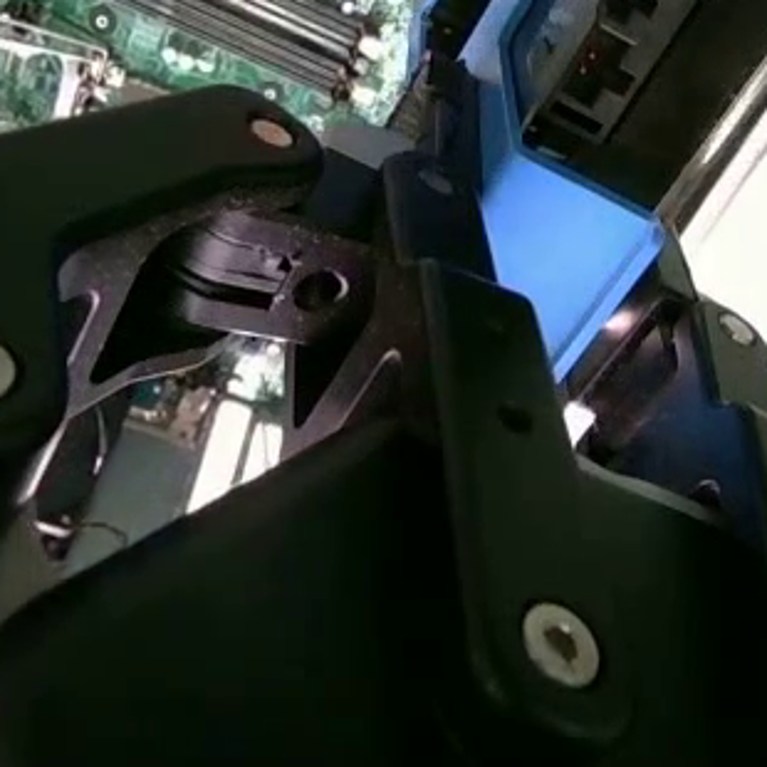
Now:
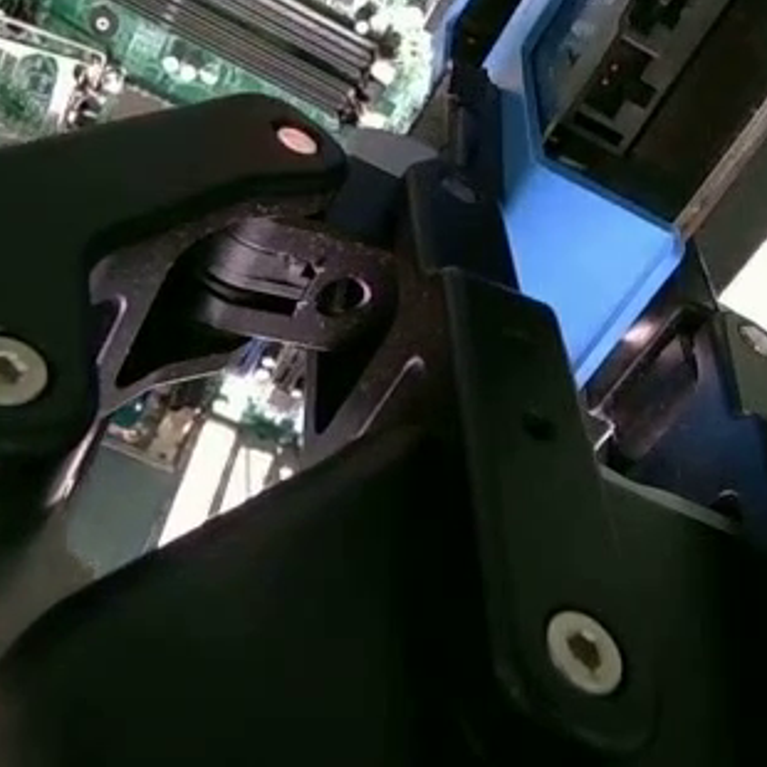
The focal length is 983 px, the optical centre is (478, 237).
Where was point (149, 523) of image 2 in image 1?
[171, 503]
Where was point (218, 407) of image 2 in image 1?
[233, 386]
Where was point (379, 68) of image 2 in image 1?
[367, 44]
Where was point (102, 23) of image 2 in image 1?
[102, 21]
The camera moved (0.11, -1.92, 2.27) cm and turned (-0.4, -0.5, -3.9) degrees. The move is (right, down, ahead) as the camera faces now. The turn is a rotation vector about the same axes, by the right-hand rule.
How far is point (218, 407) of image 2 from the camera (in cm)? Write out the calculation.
Same point in image 1: (233, 386)
Lens distortion: small
With the camera's turn undone = (233, 386) rotated by (0.4, 0.5, 3.9) degrees = (233, 362)
Disparity in y = 362 - 407 = -45 px
Pixels from centre = 362 - 237 = 125 px
Depth = (focal length * move down - pixels from centre * move ahead) / disparity = (983 * (-1.92) - 125 * 2.27) / (-45) = (-1887.36 - 283.75) / (-45) = -2171.11 / (-45) = 48.2 cm
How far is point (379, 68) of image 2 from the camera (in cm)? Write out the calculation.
Same point in image 1: (367, 44)
Lens distortion: small
With the camera's turn undone = (367, 44) rotated by (0.4, 0.5, 3.9) degrees = (389, 30)
Disparity in y = 30 - 68 = -38 px
Pixels from centre = 30 - 237 = -207 px
Depth = (focal length * move down - pixels from centre * move ahead) / disparity = (983 * (-1.92) - (-207) * 2.27) / (-38) = (-1887.36 - (-469.89)) / (-38) = -1417.47 / (-38) = 37.3 cm
